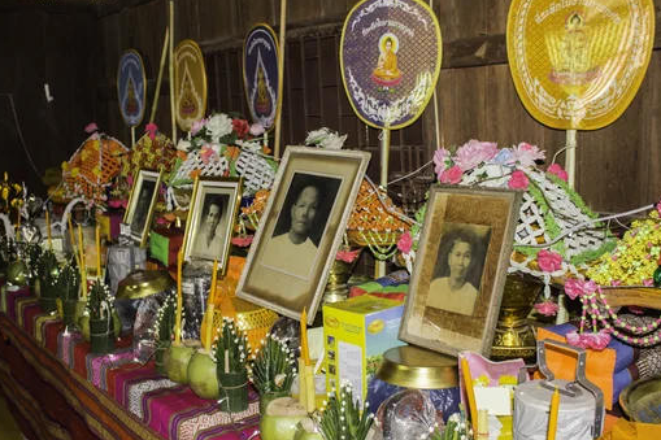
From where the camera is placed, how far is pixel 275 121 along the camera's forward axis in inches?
132

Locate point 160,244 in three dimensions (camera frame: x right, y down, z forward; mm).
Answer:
(-666, 97, 2864)

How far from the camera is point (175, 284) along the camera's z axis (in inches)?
97.3

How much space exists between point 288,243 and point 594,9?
1.04 m

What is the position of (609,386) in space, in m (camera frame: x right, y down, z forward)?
(0.58, 0.34, 1.52)

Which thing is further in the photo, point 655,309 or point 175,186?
point 175,186

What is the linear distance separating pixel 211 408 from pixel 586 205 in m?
1.09

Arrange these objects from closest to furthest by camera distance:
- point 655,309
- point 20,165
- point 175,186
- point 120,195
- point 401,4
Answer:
1. point 655,309
2. point 401,4
3. point 175,186
4. point 120,195
5. point 20,165

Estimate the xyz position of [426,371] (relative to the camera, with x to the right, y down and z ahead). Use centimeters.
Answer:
(20, 31, 149)

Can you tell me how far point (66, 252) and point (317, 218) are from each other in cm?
180

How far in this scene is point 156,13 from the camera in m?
4.39

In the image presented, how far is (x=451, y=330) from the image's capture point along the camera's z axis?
1624 mm

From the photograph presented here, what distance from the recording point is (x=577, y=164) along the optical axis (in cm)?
211

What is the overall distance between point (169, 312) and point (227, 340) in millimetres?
382

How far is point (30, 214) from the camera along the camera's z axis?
385 cm

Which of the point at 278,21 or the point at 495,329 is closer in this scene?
the point at 495,329

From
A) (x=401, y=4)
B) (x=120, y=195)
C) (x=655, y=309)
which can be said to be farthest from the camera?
(x=120, y=195)

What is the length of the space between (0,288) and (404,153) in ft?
6.79

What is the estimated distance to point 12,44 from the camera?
4.88m

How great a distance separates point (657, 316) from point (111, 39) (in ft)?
14.3

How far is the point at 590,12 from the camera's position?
1.96 m

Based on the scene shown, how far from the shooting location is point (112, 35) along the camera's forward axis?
5029mm

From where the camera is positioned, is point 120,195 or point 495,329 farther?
point 120,195
